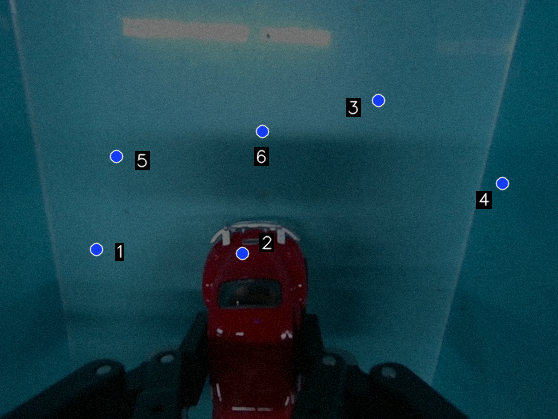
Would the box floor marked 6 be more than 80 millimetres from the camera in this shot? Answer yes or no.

yes

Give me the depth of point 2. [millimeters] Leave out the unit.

144

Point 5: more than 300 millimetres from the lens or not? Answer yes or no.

no

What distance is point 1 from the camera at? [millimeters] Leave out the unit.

177

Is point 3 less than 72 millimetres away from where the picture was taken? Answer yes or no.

no

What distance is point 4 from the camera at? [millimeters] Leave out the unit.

156

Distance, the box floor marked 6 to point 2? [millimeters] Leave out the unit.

59

